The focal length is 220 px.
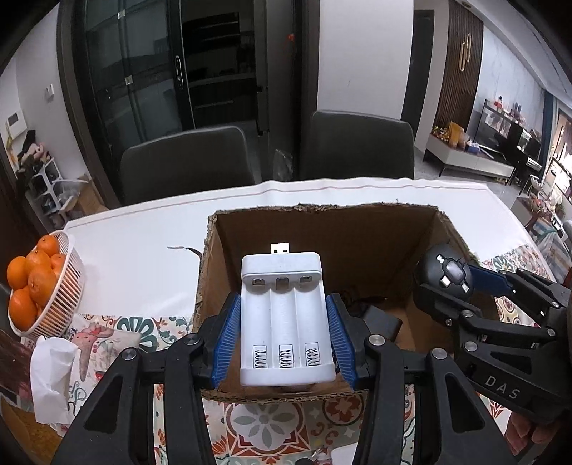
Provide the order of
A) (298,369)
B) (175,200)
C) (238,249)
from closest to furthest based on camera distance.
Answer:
1. (298,369)
2. (238,249)
3. (175,200)

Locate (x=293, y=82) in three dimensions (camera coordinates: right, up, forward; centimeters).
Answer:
(6.1, 99.8, 109.5)

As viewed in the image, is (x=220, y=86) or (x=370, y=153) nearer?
(x=370, y=153)

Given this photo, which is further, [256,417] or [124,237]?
[124,237]

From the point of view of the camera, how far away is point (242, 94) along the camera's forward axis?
244.0 centimetres

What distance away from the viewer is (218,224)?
182 millimetres

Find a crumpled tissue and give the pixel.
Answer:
(50, 379)

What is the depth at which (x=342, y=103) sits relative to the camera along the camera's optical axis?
3.436 ft

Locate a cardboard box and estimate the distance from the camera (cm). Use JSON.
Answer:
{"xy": [322, 229], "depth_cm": 20.1}

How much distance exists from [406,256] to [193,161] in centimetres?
49.0

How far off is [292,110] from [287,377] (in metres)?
1.488

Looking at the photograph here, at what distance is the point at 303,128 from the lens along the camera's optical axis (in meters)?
1.253

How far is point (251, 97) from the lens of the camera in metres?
2.487

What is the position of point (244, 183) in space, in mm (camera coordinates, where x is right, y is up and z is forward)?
(-95, 145, 514)

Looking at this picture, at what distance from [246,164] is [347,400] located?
1.637 ft

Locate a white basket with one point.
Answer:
[63, 304]

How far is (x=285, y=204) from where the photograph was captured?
1.400 ft

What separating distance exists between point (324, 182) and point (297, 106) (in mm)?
1029

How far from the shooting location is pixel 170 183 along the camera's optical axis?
489 millimetres

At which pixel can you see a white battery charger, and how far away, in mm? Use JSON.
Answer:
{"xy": [284, 315], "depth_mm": 111}

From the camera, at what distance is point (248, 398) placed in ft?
0.315
